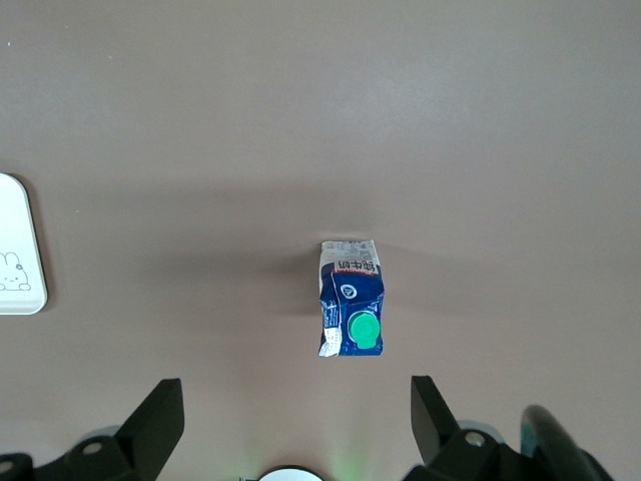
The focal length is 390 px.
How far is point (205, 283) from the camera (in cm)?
59.2
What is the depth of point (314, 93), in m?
0.52
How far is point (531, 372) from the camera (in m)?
0.61
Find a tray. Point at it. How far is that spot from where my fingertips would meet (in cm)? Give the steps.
Where the fingertips would meet: at (297, 383), depth ≈ 16.4 cm
Tray: at (19, 252), depth ≈ 58.4 cm
Ahead = object depth - fingertip depth = 58.4 - 16.4 = 42.0 cm
Right of the fingertips ≈ -45.1 cm
Down from the fingertips ≈ -4.5 cm
Total distance = √(ahead² + right² + down²) = √(42.0² + (-45.1)² + (-4.5)²) = 61.8 cm
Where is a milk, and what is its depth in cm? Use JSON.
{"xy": [350, 299], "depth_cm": 39.1}
